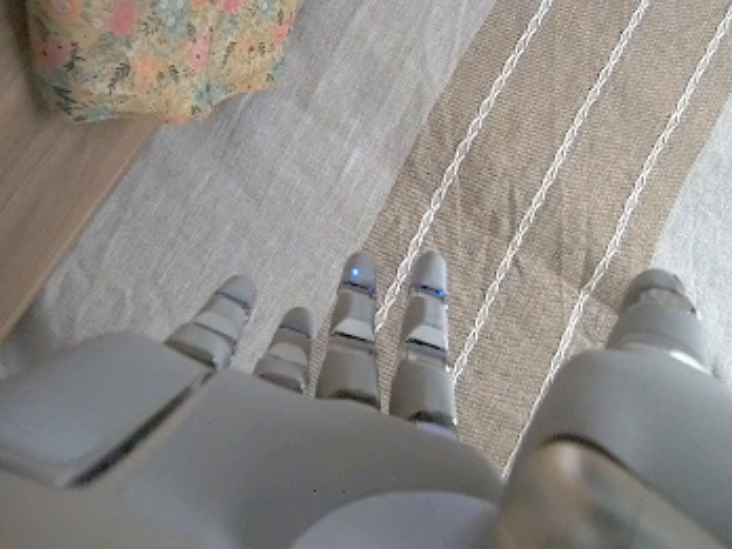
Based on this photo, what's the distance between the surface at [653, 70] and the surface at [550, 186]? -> ~20.8 cm
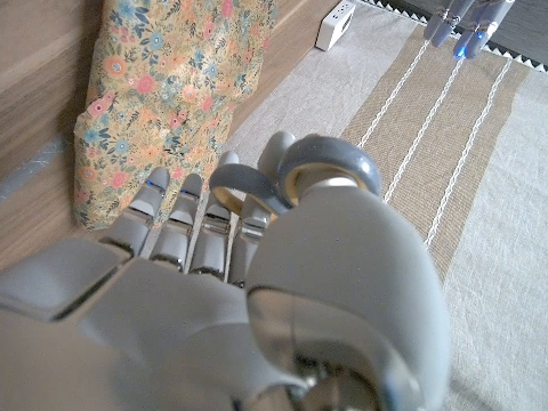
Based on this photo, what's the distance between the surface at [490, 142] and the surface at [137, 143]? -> ~81.1 cm
